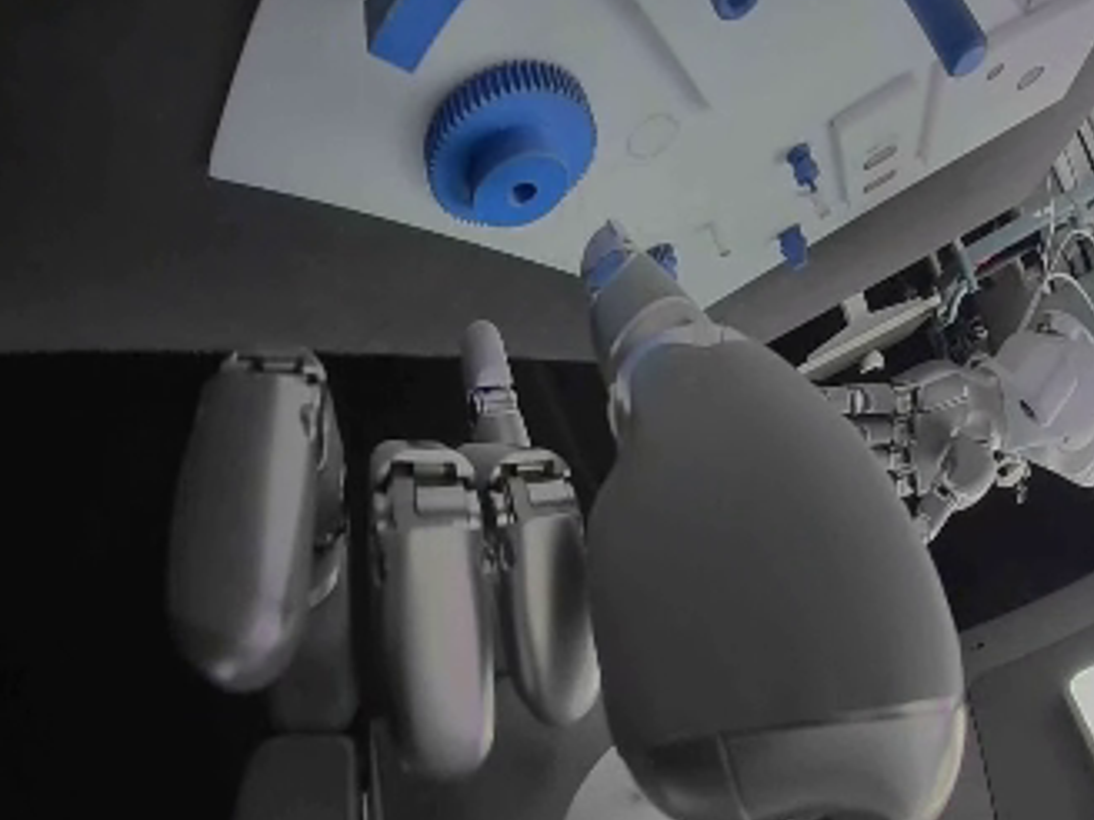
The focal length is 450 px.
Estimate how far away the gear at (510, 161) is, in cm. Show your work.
Physical size ≈ 4.8 cm
Edges: (510, 61), (510, 228)
Apparent size = 228 − 61 = 167 px
Depth = focal length × physical size / apparent size = 450 × 4.8 / 167 = 12.9 cm
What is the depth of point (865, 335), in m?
1.49
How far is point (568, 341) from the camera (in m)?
0.38
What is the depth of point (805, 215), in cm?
30.1
